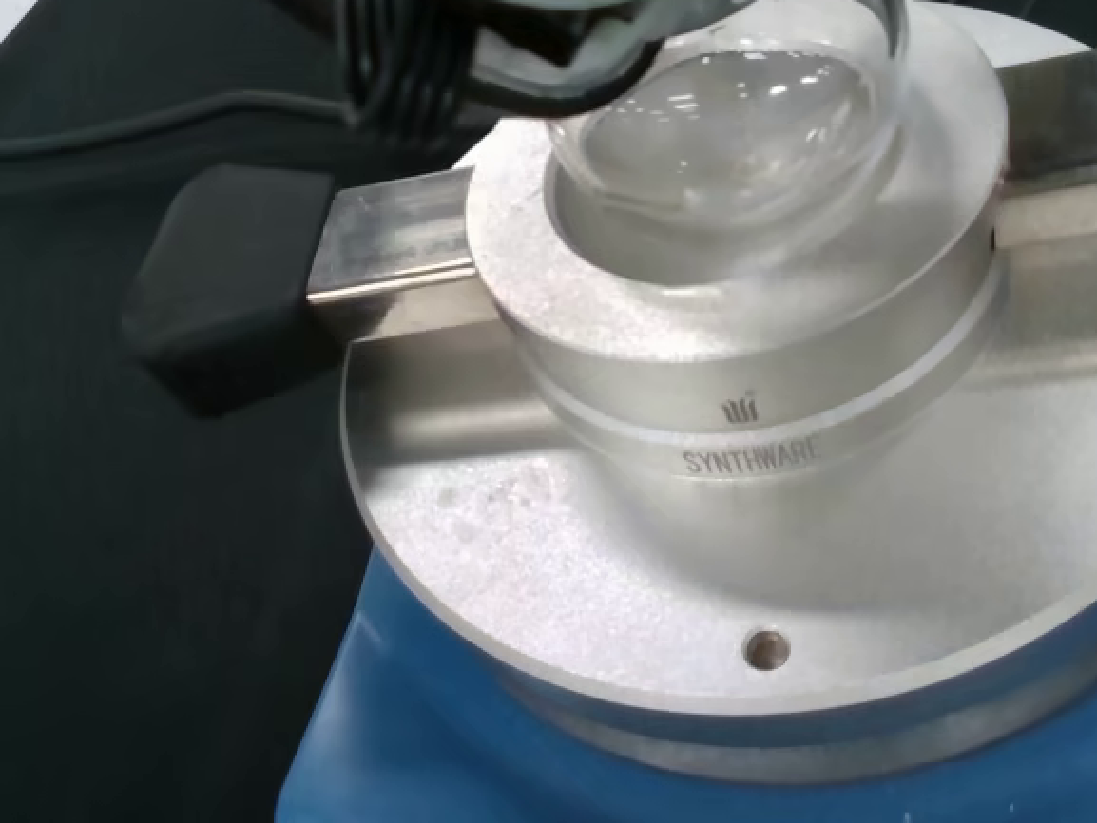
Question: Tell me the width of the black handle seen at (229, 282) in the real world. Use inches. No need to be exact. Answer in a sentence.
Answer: To fit around the black handle seen at (229, 282), the fingers should spread 1 in.

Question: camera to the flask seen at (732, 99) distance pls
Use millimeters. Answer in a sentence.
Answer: The depth of the flask seen at (732, 99) is 154 mm.

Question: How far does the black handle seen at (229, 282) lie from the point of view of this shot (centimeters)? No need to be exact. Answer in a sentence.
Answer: The estimated depth of the black handle seen at (229, 282) from the camera is 18 cm.

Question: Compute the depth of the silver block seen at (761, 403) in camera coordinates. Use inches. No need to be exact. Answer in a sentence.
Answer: Looking through the camera, the silver block seen at (761, 403) is about 6 in away.

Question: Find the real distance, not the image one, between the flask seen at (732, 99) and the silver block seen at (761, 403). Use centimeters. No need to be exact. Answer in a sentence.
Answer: Taking depth into account, the flask seen at (732, 99) and the silver block seen at (761, 403) are 4 cm apart.

